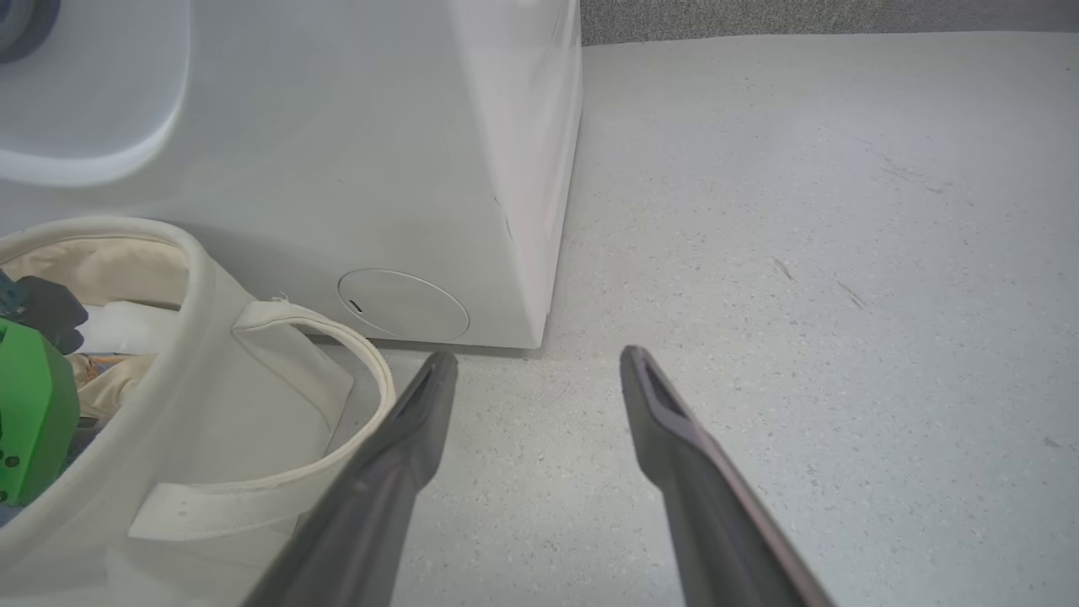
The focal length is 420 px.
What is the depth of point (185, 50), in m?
0.184
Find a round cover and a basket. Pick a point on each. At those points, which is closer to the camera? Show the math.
Round cover: pixel (403, 305), depth ≈ 33.6 cm
Basket: pixel (198, 278), depth ≈ 22.6 cm
Depths: 22.6 < 33.6
Closer: basket
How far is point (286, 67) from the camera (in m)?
0.178
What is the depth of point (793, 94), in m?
0.611
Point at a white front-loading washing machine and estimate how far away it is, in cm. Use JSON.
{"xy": [379, 152], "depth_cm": 21.1}
